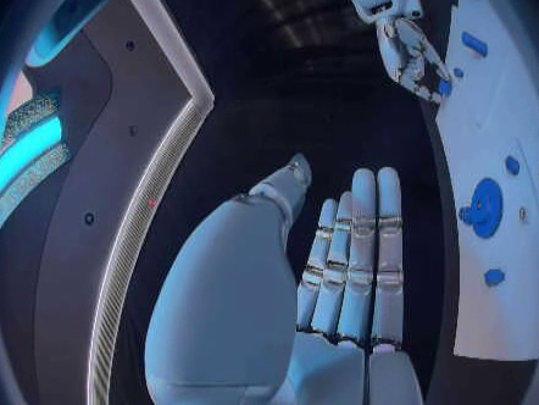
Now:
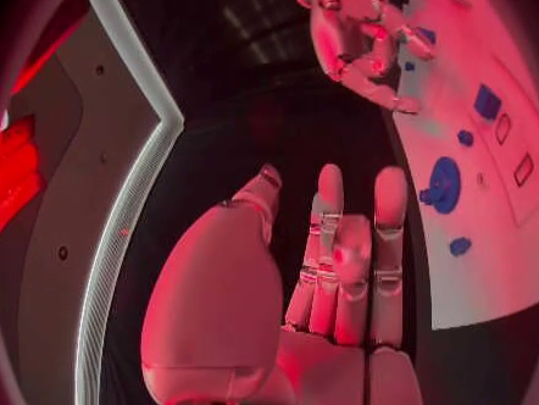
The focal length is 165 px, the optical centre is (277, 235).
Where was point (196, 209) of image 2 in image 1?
[223, 188]
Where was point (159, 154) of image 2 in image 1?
[187, 130]
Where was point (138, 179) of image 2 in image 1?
[166, 154]
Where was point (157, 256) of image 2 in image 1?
[181, 231]
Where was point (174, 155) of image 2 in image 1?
[203, 132]
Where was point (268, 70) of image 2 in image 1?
[301, 53]
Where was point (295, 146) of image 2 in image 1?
[328, 135]
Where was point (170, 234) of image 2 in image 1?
[195, 211]
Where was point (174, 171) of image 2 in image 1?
[203, 148]
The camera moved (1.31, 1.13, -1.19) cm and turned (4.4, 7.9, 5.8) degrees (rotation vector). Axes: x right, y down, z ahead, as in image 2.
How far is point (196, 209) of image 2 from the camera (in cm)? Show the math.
In image 1: (223, 188)
Lens distortion: too large to triangulate
Depth by eye ≈ 90.1 cm
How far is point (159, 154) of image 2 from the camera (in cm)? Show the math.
In image 1: (187, 130)
Lens distortion: too large to triangulate
Depth by eye ≈ 132.2 cm
